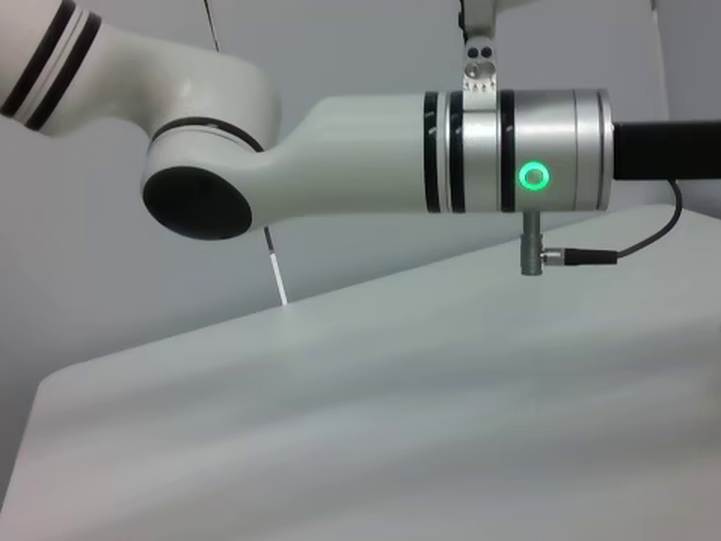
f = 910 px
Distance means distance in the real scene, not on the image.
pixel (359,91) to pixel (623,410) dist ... 0.413m
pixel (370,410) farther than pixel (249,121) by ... 0.155m
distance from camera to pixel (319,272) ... 0.851m
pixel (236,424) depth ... 0.610m
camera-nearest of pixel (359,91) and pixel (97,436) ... Pixel (97,436)
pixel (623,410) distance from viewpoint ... 0.510m
